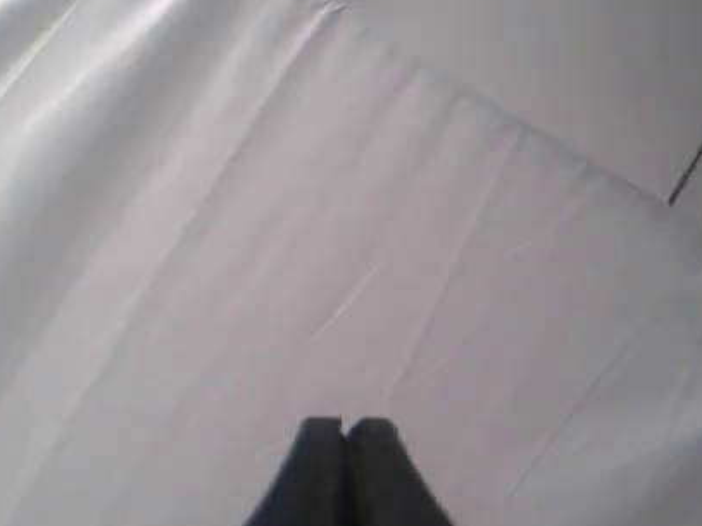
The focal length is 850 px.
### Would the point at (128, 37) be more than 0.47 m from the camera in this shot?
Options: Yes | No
Yes

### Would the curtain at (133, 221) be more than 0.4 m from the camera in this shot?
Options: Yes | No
Yes

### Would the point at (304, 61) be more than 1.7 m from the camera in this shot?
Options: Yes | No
No

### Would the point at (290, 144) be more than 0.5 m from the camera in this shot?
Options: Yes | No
Yes

